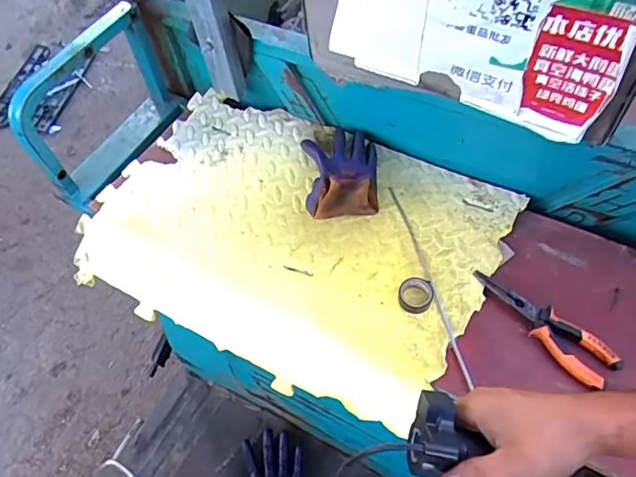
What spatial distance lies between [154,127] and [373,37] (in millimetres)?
426

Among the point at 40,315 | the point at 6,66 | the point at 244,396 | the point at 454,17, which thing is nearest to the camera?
the point at 454,17

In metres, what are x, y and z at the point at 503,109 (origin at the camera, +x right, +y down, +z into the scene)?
(0.226, -0.158, 0.620)

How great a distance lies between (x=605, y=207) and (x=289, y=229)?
17.31 inches

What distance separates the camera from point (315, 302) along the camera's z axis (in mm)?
682

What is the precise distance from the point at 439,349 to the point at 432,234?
170 mm

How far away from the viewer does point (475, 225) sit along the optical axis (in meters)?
0.727

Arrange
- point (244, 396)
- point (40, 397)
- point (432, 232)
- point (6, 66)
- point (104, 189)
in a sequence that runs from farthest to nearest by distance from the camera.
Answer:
1. point (6, 66)
2. point (40, 397)
3. point (244, 396)
4. point (104, 189)
5. point (432, 232)

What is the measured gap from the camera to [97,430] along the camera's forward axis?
4.367 feet

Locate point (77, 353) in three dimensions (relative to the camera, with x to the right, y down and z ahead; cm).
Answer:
(-68.1, 32.5, 144.3)

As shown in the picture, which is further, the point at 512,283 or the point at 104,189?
the point at 104,189

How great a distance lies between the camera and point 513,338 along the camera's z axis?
0.644 m

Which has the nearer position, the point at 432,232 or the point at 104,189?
the point at 432,232

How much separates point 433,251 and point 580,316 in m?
0.201

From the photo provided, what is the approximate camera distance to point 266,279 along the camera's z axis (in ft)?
2.339

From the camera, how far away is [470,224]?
72.9cm

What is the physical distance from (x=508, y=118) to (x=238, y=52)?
417 mm

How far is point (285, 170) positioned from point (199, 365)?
17.51 inches

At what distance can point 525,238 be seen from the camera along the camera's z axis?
0.727m

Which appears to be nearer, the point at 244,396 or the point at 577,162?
the point at 577,162

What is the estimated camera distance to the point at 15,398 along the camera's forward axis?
137.9 centimetres

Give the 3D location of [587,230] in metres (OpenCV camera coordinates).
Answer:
(0.391, -0.011, 0.740)

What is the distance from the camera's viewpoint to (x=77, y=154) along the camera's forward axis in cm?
185.6
